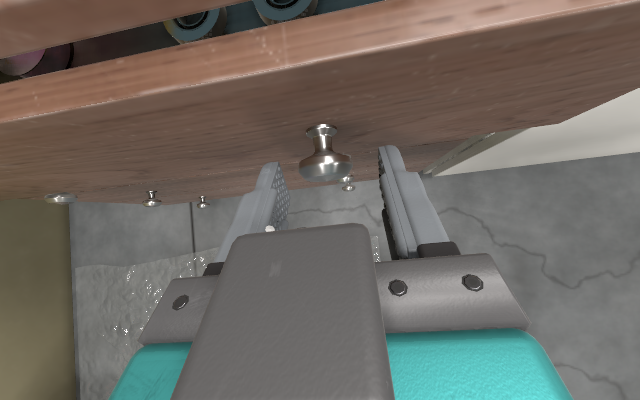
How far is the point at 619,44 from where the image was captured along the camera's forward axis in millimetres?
101

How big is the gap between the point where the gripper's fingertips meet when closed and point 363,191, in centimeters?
66.9

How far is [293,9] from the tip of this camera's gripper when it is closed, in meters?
0.143

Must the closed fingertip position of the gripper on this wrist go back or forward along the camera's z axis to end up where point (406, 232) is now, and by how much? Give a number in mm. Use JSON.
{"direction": "back", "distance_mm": 65}

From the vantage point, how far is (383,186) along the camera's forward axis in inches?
4.64

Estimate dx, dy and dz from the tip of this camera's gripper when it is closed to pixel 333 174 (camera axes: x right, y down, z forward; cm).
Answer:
(0.1, 0.1, -0.7)

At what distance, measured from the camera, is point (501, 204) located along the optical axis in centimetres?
75.3

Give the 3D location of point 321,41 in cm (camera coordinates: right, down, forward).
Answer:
(0.1, -5.6, 9.2)

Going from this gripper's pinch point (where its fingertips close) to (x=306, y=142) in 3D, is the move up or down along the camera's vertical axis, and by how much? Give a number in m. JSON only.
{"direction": "up", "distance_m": 0.026}

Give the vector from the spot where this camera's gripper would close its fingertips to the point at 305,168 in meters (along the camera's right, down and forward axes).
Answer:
(-0.015, -0.003, -0.006)

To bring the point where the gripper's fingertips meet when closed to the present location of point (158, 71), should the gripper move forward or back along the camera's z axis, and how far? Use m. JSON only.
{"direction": "back", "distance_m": 0.056}

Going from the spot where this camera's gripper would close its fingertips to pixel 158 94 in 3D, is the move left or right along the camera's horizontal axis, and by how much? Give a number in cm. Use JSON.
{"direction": "left", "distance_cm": 7.0}

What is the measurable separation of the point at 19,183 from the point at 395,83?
1.011 feet

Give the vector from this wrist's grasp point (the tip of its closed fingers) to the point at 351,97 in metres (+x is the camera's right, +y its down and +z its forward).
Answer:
(0.008, -0.033, -0.035)

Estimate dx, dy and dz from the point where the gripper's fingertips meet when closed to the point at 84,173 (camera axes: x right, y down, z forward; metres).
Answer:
(-0.196, -0.006, 0.052)

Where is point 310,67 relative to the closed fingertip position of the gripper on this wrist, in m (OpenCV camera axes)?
(-0.010, -0.033, -0.062)

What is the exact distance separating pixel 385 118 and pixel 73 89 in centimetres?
14.9

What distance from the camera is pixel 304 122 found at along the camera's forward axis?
14.8cm

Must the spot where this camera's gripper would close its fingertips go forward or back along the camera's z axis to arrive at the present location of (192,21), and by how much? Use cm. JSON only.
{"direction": "forward", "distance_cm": 7.1}

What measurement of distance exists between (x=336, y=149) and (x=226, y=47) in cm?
13.0
